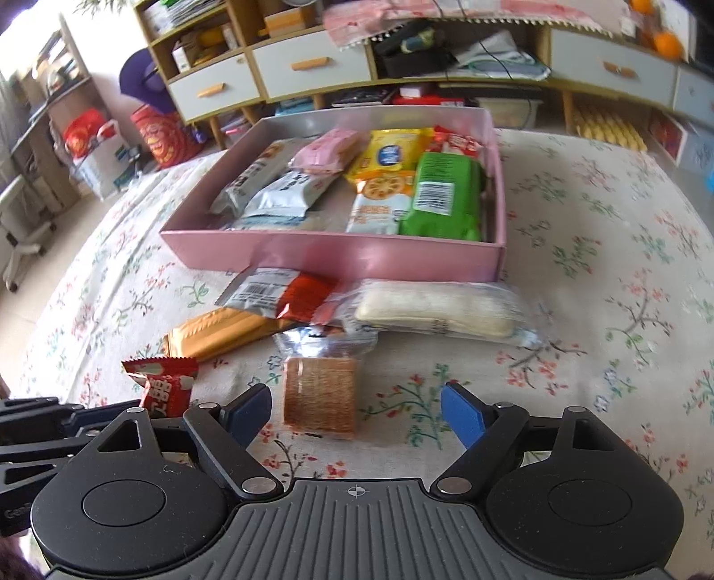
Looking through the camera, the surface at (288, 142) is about thirty-one centimetres away.
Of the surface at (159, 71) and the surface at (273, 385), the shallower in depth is the surface at (273, 385).
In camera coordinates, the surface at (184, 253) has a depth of twenty-four centimetres.
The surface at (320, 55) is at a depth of seventy-nine centimetres.
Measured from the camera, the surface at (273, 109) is one hundred five centimetres away.
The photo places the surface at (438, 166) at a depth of twenty-one centimetres.
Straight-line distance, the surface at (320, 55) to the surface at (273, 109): thirty-three centimetres.
